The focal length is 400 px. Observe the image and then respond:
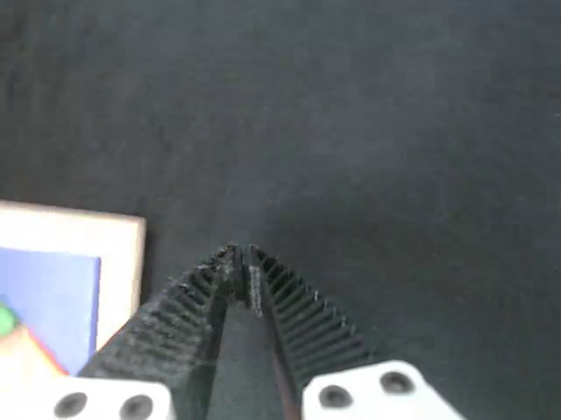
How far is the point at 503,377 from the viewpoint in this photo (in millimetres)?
144

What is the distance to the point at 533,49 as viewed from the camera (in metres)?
0.13

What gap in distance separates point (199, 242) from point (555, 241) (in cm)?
12.5

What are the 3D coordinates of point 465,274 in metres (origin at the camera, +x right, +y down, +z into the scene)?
(0.067, 0.025, 0.141)

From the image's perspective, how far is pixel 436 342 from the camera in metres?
0.14

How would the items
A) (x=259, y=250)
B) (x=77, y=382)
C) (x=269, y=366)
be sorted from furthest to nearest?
(x=269, y=366), (x=259, y=250), (x=77, y=382)

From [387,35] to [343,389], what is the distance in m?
0.11

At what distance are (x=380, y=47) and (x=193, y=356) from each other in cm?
11.2

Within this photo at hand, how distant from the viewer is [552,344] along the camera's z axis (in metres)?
0.14

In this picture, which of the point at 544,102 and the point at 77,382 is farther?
the point at 544,102

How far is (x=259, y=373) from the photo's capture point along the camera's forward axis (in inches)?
5.75

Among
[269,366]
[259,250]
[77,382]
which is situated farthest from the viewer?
[269,366]

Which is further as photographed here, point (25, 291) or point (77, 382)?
point (25, 291)

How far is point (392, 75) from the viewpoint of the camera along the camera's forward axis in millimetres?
135

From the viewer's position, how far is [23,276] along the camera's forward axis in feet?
0.45

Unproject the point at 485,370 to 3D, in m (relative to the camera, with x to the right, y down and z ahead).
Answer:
(0.075, 0.060, 0.144)

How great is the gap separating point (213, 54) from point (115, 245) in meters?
0.07

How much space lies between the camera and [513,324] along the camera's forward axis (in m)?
0.14

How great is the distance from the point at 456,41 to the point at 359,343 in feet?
0.34

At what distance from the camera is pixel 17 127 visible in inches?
5.55

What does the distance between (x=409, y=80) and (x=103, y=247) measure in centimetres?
11.9

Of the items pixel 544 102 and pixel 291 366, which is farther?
pixel 544 102

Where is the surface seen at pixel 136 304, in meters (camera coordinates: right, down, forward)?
(-0.050, 0.036, 0.143)
